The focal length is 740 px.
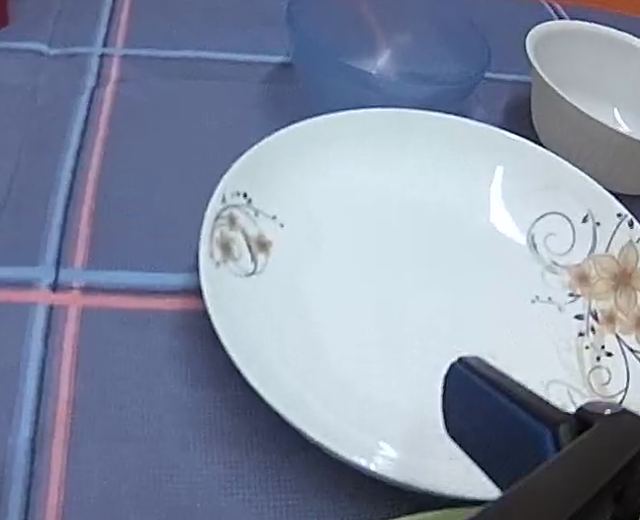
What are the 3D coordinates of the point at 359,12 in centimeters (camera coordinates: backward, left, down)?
(-36.8, -2.2, -12.7)

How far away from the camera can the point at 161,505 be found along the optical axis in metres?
0.20

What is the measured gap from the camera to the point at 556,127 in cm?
32.8

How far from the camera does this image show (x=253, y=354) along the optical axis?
0.22 m

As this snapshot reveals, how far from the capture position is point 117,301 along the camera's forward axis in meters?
0.24

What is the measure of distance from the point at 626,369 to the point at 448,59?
18.5cm

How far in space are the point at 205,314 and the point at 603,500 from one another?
0.18 meters

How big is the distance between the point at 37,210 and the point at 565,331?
205 millimetres

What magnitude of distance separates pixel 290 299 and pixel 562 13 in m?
0.35

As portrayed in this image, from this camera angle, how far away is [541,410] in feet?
0.37

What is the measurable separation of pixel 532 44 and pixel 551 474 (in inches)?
11.71

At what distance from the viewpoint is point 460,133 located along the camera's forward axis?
30.5 centimetres

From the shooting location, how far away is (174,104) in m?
0.33

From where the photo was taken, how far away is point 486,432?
0.420 ft

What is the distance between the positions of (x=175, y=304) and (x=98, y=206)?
5.7cm

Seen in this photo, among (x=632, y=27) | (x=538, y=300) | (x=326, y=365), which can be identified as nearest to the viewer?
(x=326, y=365)

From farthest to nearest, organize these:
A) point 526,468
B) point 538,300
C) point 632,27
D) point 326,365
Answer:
point 632,27 → point 538,300 → point 326,365 → point 526,468

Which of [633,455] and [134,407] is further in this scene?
[134,407]

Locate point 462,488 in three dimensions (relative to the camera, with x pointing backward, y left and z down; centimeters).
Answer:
(-18.9, -3.9, 6.1)

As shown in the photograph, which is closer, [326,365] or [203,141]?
[326,365]

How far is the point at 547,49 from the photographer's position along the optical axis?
358 mm

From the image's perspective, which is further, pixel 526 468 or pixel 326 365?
pixel 326 365

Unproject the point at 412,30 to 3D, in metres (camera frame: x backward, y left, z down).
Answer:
(-0.372, -0.051, -0.119)
